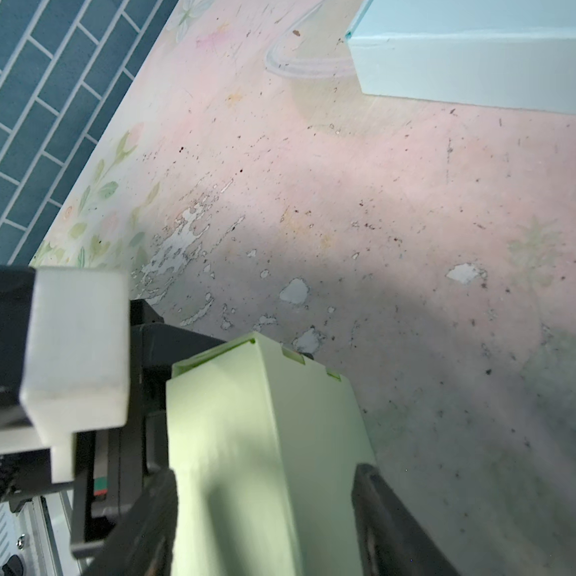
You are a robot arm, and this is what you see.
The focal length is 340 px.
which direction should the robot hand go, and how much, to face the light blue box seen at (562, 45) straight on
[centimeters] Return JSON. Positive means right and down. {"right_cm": 13.5, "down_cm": -11.1}
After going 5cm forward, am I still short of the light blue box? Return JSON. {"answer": true}
